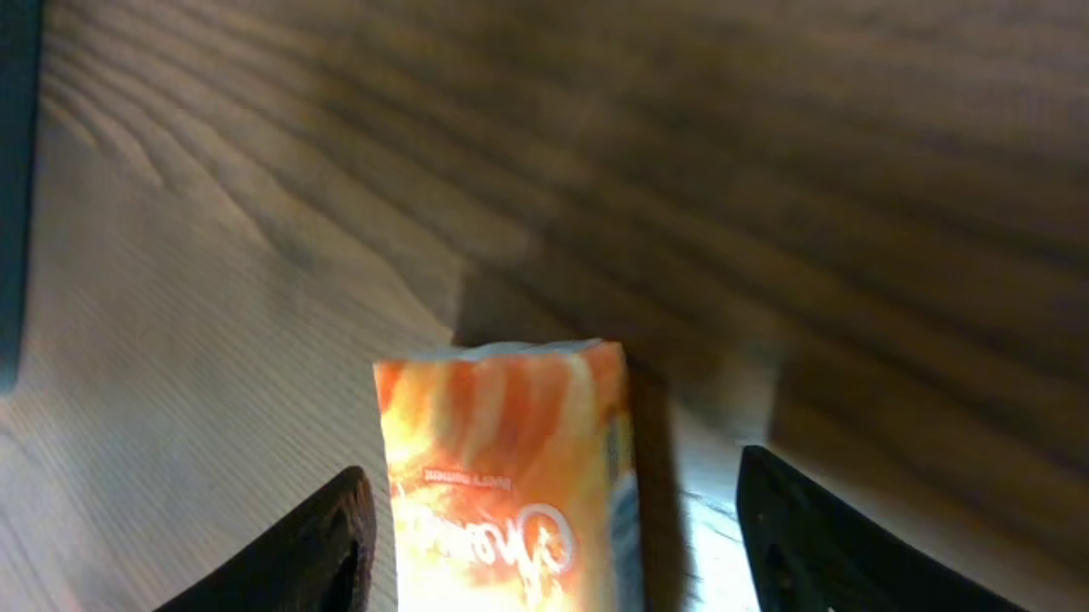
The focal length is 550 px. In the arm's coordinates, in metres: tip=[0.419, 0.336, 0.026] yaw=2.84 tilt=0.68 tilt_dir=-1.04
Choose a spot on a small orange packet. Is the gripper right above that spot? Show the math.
Small orange packet: at (504, 413)
Spot straight below the gripper: (539, 505)
Gap right in the picture ≈ -0.008 m
Gap up in the picture ≈ 0.015 m
Picture right, in the arm's axes = (cos(yaw), sin(yaw)) = (cos(2.84), sin(2.84)) = (-0.955, 0.297)
Picture up, in the arm's axes = (-sin(yaw), cos(yaw)) = (-0.297, -0.955)
Move = gap right × picture right + gap up × picture up = -0.008 × (-0.955, 0.297) + 0.015 × (-0.297, -0.955) = (0.003, -0.017) m
Target = tip + move = (0.419, 0.336) + (0.003, -0.017) = (0.422, 0.319) m
Distance to move = √(0.003² + (-0.017)²) = 0.017 m
Lined up (within 0.02 m)? 0.017 < 0.02, so yes
